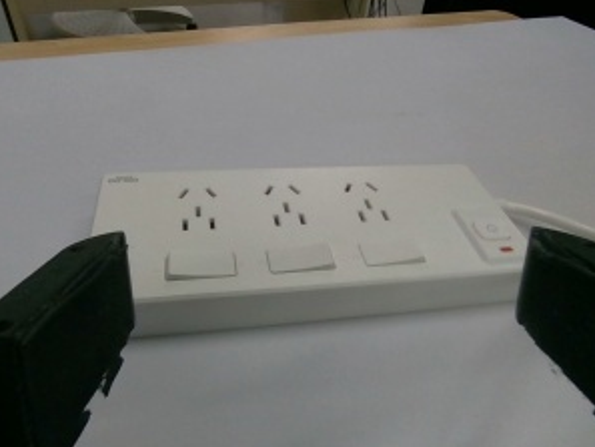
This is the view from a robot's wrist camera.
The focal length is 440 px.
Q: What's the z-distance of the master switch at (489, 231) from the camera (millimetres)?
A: 225 mm.
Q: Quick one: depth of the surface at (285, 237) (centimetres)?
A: 20.5 cm.
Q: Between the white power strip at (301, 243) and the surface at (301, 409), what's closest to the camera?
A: The surface at (301, 409).
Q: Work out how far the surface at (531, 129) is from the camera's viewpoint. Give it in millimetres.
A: 370 mm.
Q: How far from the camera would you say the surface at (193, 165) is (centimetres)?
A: 27.6 cm.
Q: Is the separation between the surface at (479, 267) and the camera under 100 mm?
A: Nope.
